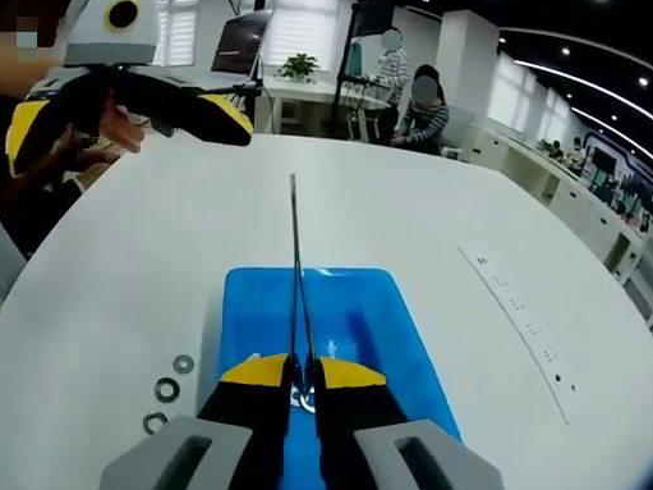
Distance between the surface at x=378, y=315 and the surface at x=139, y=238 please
approx. 25.8 cm

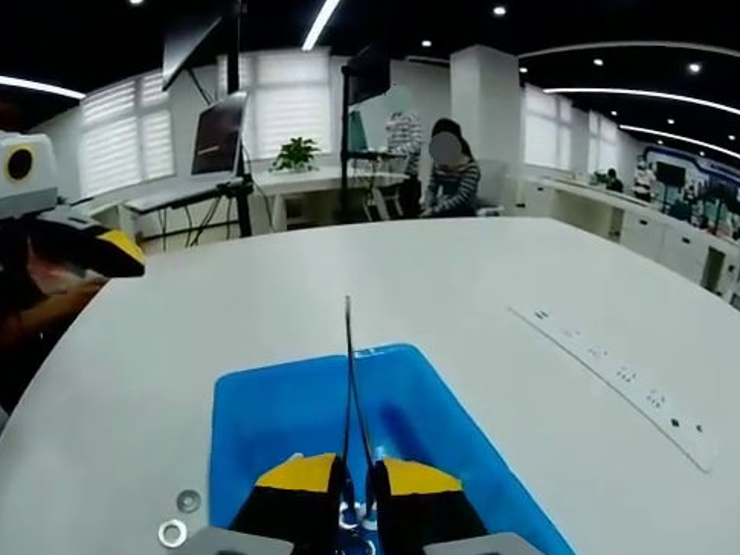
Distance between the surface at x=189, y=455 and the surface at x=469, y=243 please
approx. 55.5 cm

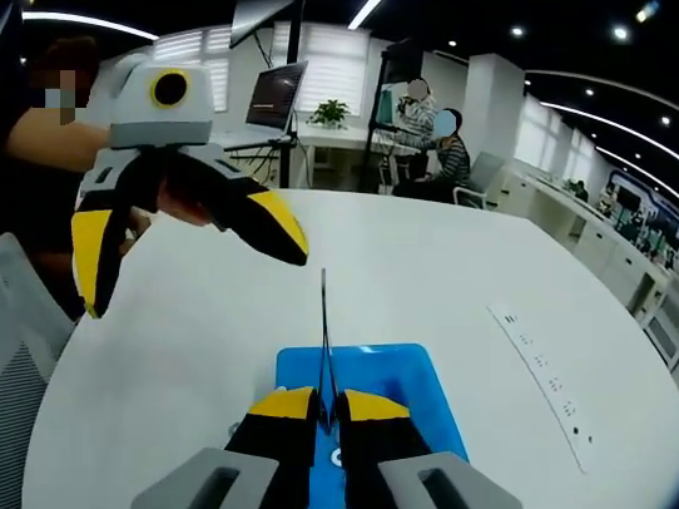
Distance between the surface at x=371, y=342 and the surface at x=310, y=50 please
approx. 428.9 cm

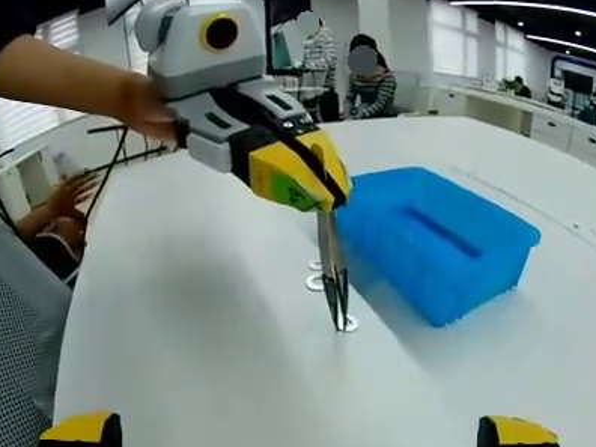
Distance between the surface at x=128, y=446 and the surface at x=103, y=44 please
approx. 450.5 cm

